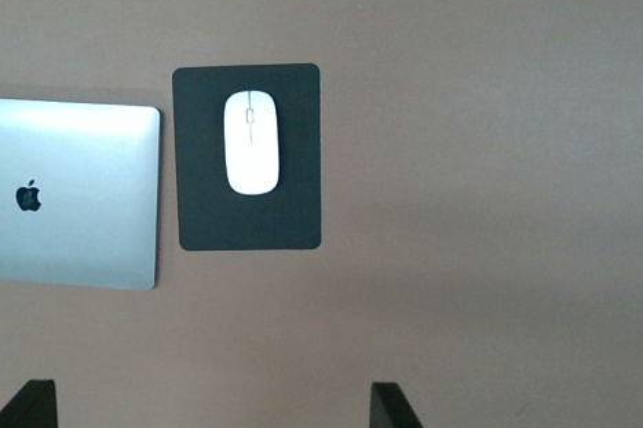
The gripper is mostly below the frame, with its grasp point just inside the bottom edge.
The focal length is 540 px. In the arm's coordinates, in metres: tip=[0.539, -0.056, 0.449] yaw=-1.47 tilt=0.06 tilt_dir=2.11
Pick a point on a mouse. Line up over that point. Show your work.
Mouse: pixel (249, 109)
Where the gripper would land: (258, 218)
Error right in the picture ≈ -0.007 m
Error up in the picture ≈ 0.121 m
Picture right, in the arm's axes = (cos(yaw), sin(yaw)) = (cos(-1.47), sin(-1.47)) = (0.101, -0.995)
Picture up, in the arm's axes = (-sin(yaw), cos(yaw)) = (0.995, 0.101)
Move = error right × picture right + error up × picture up = -0.007 × (0.101, -0.995) + 0.121 × (0.995, 0.101) = (0.120, 0.019) m
Target = tip + move = (0.539, -0.056) + (0.120, 0.019) = (0.659, -0.037) m
Distance to move = √(0.120² + 0.019²) = 0.121 m
Already lined up (within 0.02 m)? 0.121 ≥ 0.02, so no
